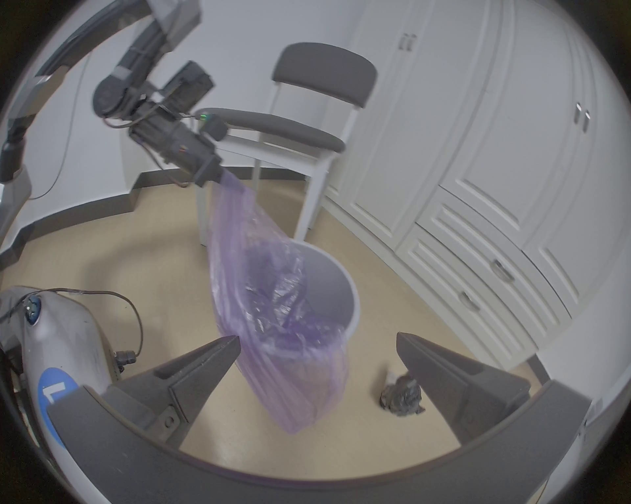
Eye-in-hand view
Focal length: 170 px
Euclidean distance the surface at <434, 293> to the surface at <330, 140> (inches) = 29.6
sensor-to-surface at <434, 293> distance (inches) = 26.4
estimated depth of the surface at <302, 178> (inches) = 55.0
